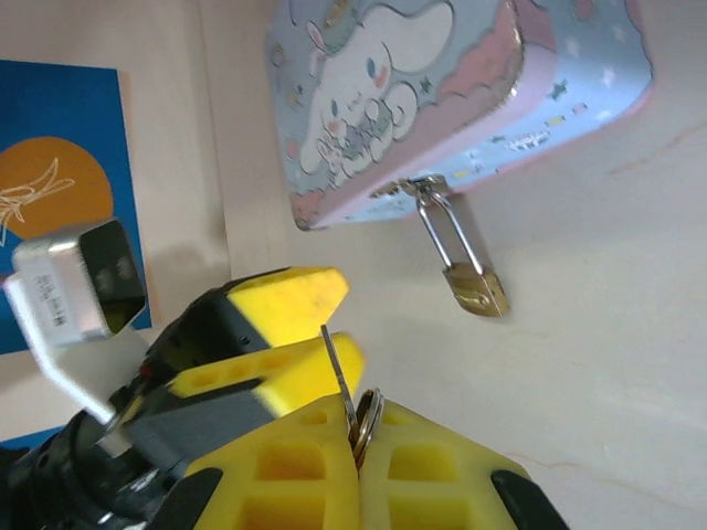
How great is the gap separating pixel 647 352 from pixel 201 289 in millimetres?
690

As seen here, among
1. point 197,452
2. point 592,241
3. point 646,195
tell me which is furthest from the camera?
point 592,241

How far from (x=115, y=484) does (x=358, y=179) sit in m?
0.164

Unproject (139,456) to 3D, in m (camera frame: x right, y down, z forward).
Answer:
(-0.078, 0.071, 0.159)

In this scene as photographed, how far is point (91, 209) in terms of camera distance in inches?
26.16

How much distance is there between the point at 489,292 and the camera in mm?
214

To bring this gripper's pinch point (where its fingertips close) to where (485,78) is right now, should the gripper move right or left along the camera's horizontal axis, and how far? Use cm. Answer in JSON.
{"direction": "right", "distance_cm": 3.8}

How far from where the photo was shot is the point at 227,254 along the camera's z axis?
769 millimetres

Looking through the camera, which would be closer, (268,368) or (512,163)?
(268,368)

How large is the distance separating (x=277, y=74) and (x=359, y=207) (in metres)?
0.105

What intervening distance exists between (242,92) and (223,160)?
145 millimetres

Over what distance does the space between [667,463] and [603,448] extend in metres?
0.025

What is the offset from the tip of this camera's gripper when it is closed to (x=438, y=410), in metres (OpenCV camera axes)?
(0.056, 0.062, 0.192)

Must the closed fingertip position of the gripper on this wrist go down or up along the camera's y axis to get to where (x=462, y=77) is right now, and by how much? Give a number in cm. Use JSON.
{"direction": "up", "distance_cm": 9.1}

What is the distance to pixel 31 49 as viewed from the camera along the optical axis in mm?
622

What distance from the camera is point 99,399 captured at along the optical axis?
0.566 ft

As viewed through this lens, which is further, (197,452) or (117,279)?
(117,279)

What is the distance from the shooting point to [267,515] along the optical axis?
61mm

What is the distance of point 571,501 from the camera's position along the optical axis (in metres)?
0.205

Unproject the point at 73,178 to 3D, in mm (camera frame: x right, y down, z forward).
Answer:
(-421, -132, 652)

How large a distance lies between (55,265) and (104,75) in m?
0.652

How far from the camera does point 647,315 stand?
0.165m

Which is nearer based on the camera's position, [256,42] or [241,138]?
[256,42]

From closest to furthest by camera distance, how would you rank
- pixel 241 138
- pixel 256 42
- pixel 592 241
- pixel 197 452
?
pixel 197 452
pixel 592 241
pixel 256 42
pixel 241 138

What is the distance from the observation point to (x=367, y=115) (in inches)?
7.16

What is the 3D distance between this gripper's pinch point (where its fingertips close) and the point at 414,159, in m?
0.100

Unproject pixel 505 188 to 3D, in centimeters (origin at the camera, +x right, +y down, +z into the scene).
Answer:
(7.6, -3.8, 21.5)
